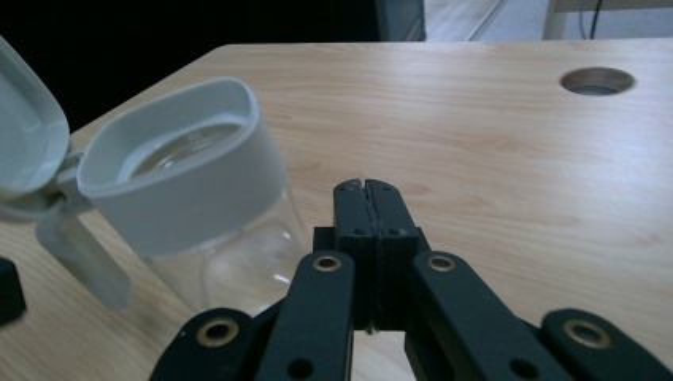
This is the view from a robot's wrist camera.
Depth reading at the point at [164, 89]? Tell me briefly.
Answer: 49.5 cm or so.
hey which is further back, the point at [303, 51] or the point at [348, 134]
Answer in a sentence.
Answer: The point at [303, 51] is further.
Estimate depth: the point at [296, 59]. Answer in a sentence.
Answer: The point at [296, 59] sits about 46.8 cm away.
